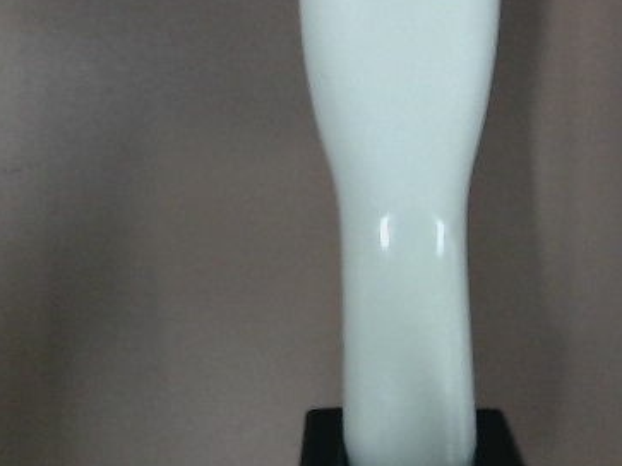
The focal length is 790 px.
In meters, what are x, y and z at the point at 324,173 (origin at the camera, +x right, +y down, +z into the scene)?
(0.004, -0.017, 0.223)

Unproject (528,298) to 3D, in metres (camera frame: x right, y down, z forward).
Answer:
(0.062, 0.019, 0.226)

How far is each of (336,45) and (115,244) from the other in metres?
0.104

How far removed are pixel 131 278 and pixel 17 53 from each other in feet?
0.227

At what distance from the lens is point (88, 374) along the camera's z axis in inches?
9.15

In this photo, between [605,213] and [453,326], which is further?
[605,213]

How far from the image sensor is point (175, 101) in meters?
0.221

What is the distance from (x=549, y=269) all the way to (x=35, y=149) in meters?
0.148

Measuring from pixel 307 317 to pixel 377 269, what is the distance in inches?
3.22

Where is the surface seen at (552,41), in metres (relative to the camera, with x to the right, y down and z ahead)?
(0.067, -0.053, 0.216)

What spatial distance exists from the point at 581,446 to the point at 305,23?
151 mm

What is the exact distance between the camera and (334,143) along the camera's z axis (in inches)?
6.11

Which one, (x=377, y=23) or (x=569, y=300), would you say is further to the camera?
(x=569, y=300)

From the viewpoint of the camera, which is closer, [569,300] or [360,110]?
[360,110]

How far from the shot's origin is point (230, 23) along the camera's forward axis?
0.713 feet

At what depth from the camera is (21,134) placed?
223 millimetres

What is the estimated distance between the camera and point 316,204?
224 millimetres

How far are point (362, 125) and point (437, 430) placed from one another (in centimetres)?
5.8

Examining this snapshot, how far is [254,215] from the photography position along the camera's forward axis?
22.5 cm

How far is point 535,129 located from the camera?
0.219 meters

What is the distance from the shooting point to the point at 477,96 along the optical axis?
0.505 feet
